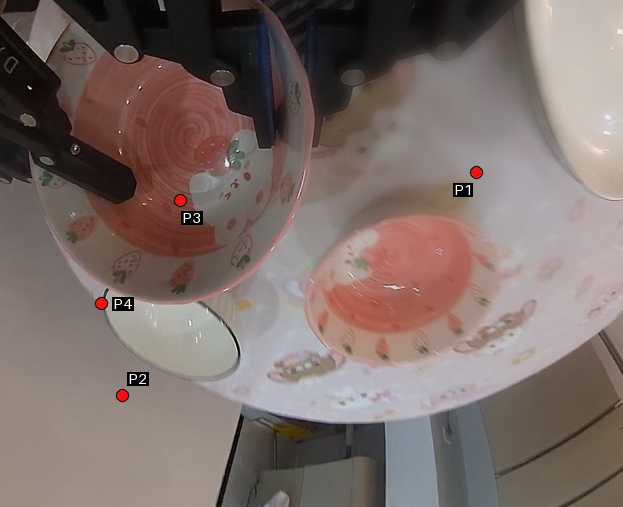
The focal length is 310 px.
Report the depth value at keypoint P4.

29.7cm

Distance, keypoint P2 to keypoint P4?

18.6cm

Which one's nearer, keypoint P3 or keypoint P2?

Keypoint P3

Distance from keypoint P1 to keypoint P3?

18.8cm

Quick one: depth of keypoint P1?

18.9cm

